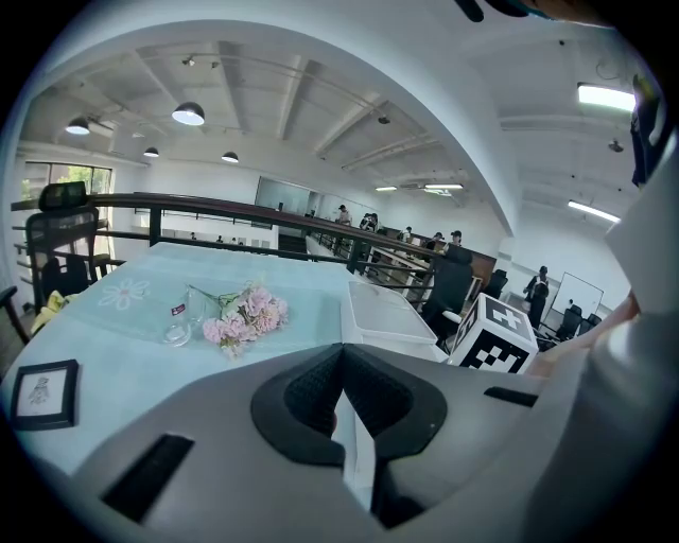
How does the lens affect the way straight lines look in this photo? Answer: The wide fisheye-style lens makes straight lines look curved, and the corners are dark.
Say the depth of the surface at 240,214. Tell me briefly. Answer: It's about 0.72m away.
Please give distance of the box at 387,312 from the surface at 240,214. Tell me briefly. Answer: ~0.82m
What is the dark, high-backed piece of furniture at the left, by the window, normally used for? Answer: Sitting on
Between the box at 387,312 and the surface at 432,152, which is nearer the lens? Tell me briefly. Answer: Looks like the box at 387,312.
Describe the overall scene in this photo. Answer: A table with a pale blue cloth stands beside a dark railing in a large white room, with pink flowers, a clear glass item and a black-framed picture on it. A grey gripper with black jaws fills the foreground. Several people and office chairs are in the background, beneath ceiling lamps.
